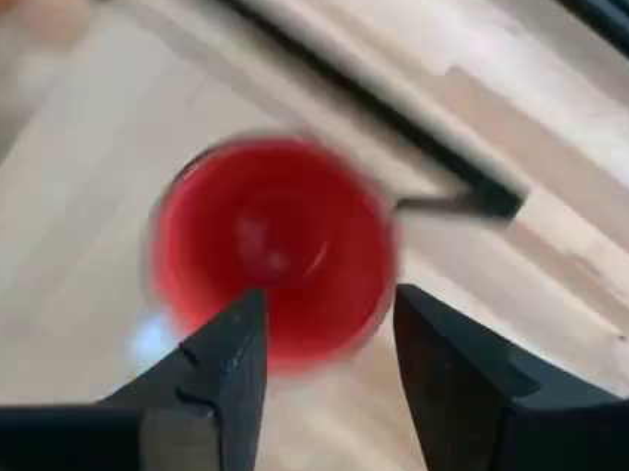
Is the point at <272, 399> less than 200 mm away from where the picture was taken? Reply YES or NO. NO.
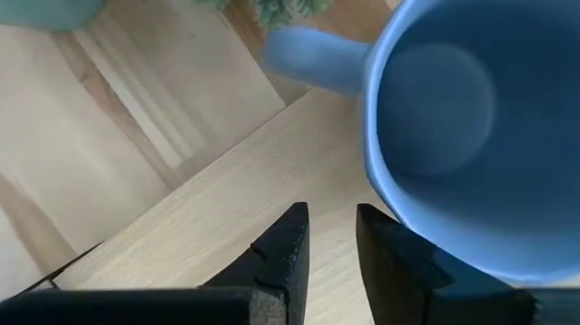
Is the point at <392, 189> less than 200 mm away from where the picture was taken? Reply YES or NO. YES.
